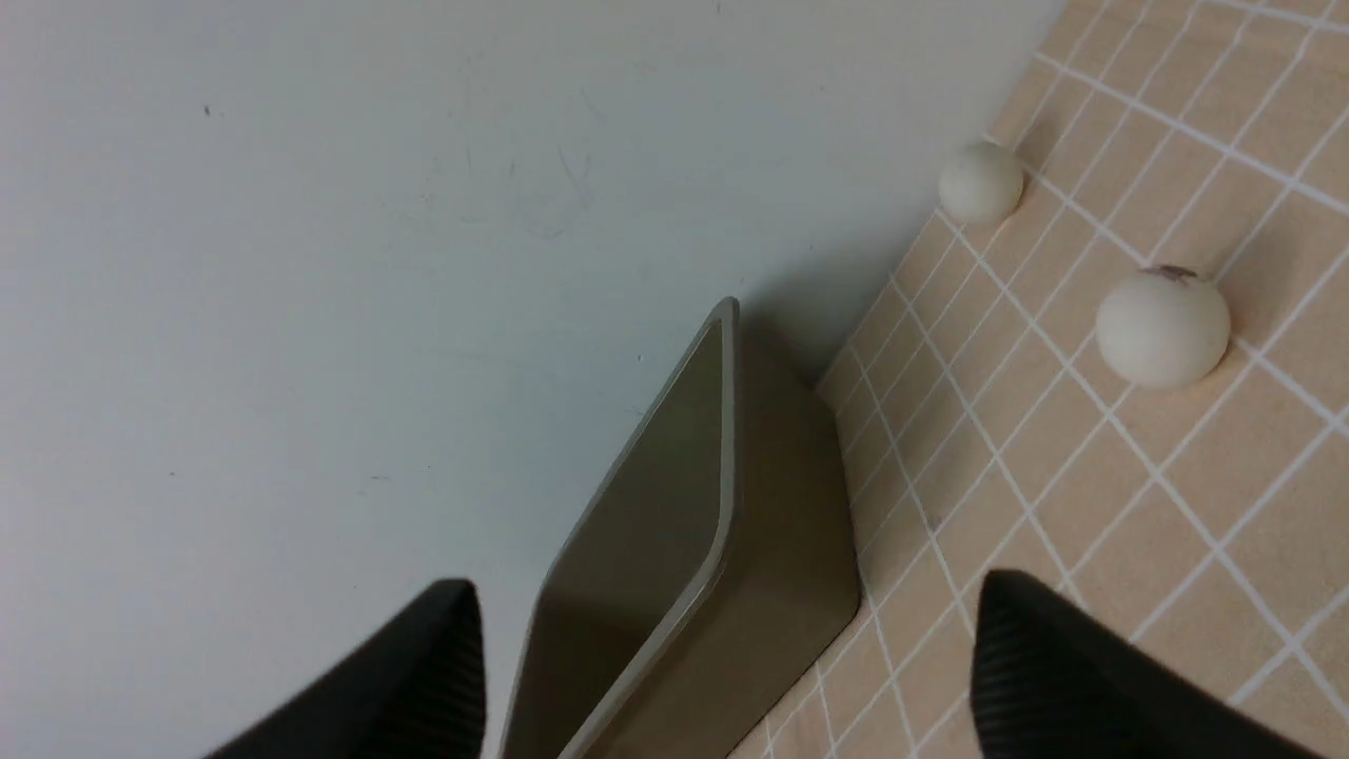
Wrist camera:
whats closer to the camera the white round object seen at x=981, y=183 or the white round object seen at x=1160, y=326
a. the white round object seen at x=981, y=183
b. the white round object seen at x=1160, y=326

b. the white round object seen at x=1160, y=326

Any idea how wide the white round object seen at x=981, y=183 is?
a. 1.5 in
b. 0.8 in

a. 1.5 in

